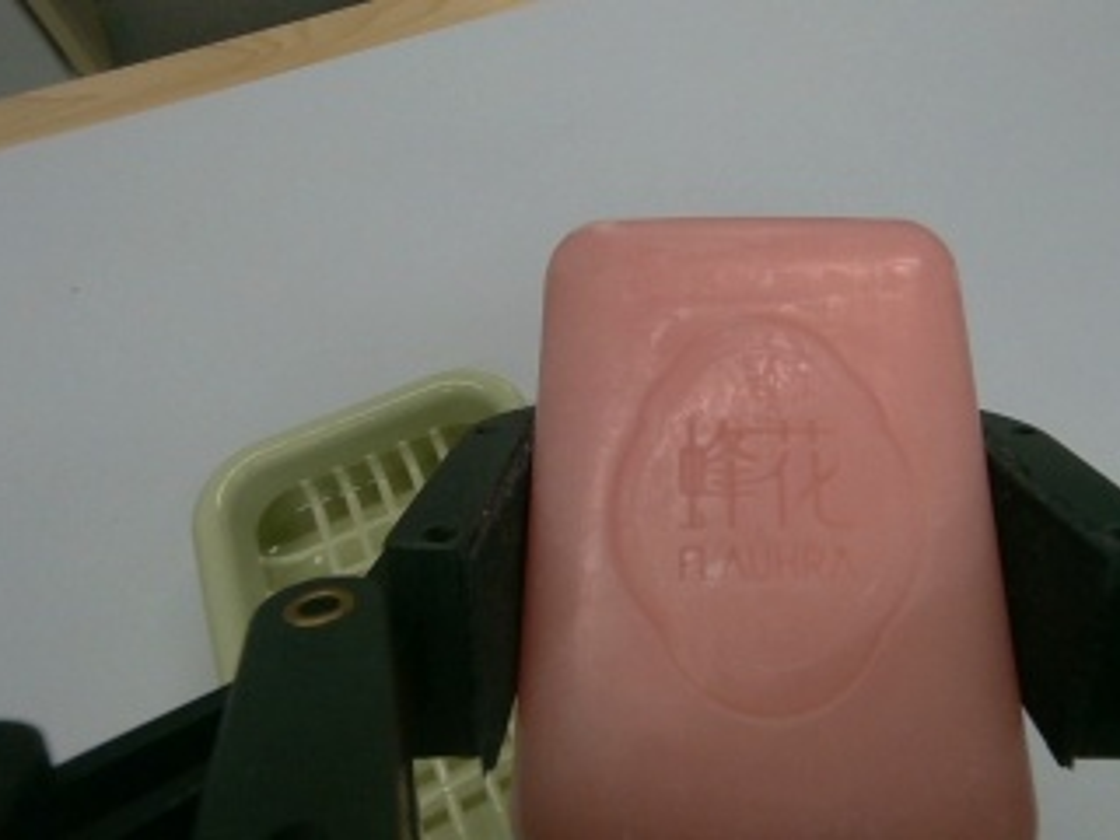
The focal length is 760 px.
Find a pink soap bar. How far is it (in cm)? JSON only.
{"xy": [771, 673], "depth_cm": 7.3}
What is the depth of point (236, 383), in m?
0.239
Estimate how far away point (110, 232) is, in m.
0.271
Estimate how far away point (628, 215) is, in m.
0.279
